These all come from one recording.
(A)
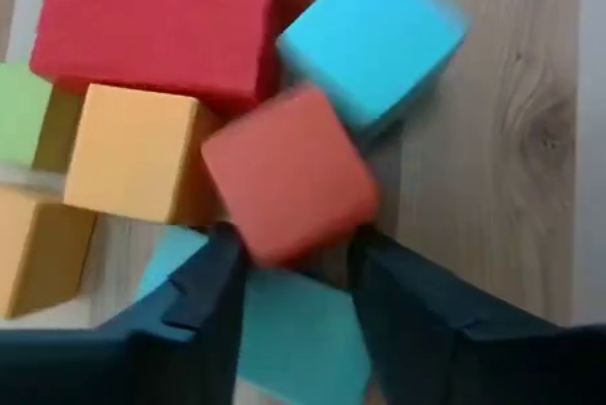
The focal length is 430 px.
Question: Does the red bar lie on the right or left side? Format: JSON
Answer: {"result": "left"}

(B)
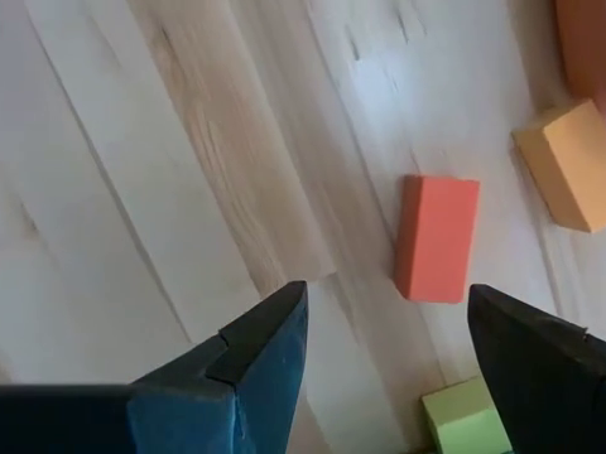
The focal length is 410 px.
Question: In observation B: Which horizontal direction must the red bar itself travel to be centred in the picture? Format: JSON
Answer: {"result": "left"}

